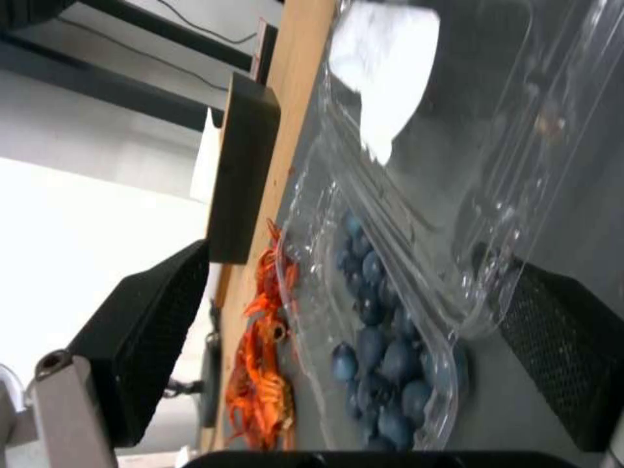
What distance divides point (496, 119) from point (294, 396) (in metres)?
0.26

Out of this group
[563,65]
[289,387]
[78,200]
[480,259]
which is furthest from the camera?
[78,200]

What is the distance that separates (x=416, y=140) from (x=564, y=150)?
3.32 inches

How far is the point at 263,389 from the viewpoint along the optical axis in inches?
12.20

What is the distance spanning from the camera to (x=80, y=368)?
66mm

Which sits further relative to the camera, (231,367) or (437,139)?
(231,367)

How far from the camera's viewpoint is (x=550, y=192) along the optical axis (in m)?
0.12

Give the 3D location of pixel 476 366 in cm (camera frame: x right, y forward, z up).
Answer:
(7.3, 14.1, -4.4)

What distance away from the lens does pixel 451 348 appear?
0.15m

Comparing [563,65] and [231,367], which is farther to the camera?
[231,367]

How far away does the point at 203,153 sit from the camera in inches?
20.79

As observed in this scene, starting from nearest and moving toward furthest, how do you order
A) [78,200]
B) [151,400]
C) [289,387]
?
[151,400]
[289,387]
[78,200]

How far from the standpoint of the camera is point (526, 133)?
5.19 inches

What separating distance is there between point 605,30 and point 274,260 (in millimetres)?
296

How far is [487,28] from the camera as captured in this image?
0.509ft

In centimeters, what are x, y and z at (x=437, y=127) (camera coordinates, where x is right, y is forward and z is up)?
(7.0, 17.9, 4.7)

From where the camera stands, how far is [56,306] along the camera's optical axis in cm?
68.3

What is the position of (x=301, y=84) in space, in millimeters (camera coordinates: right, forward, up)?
(-19, 412, 150)

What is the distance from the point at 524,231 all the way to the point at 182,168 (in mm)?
718

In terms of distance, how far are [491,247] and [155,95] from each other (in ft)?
2.42

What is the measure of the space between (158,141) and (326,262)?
0.62 metres

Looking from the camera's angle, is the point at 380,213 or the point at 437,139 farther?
the point at 380,213

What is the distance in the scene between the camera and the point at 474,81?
0.16 metres
